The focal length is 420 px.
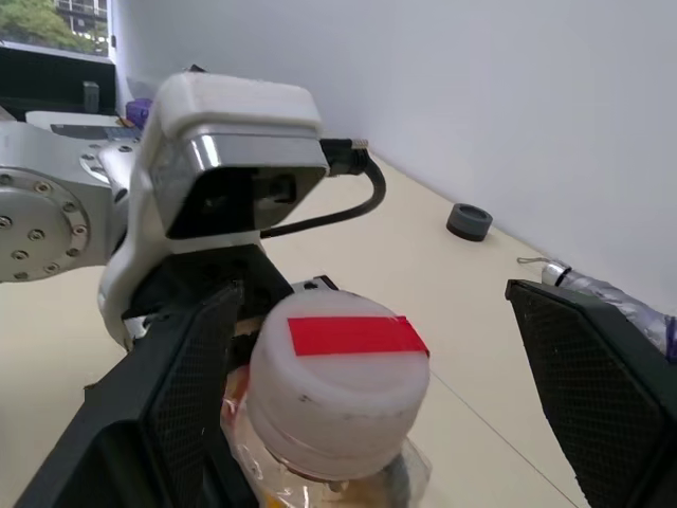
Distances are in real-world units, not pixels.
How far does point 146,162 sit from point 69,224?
0.088 metres

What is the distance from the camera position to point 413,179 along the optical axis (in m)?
0.846

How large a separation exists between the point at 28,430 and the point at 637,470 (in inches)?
11.80

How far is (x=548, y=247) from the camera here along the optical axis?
668mm

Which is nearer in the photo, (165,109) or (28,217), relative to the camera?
(165,109)

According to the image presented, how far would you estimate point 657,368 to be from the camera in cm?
6.3

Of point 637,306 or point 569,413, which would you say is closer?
point 569,413

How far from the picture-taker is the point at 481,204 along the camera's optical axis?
742 millimetres

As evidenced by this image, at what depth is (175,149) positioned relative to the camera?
0.113 metres

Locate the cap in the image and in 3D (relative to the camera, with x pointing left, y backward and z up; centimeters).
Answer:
(345, 370), at (-0.2, -9.4, -2.6)

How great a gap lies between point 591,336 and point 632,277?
0.637 m

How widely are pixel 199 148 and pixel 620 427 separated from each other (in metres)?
0.104

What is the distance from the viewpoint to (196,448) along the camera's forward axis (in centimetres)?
7.1

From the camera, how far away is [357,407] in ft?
0.293

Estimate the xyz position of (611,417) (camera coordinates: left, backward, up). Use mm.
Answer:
(-44, -66, -26)

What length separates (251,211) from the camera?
0.459ft

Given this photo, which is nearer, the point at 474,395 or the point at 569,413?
the point at 569,413

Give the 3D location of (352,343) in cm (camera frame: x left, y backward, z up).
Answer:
(-0.4, -10.2, -2.2)
